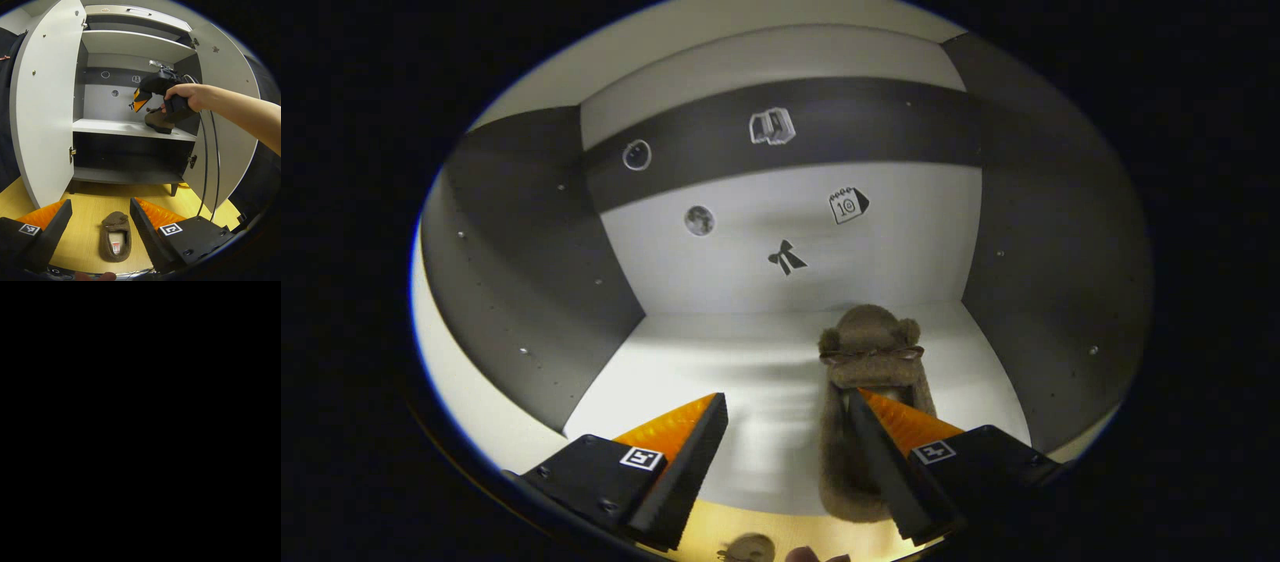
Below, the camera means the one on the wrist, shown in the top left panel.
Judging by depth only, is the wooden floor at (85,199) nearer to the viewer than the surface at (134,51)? yes
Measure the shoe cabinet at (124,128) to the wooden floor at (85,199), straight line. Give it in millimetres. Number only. 365
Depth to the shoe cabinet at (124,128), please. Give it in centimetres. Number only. 43.1
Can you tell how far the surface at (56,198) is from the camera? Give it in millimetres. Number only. 241
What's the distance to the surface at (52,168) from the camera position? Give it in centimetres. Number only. 22.3
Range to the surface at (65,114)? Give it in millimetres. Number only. 279
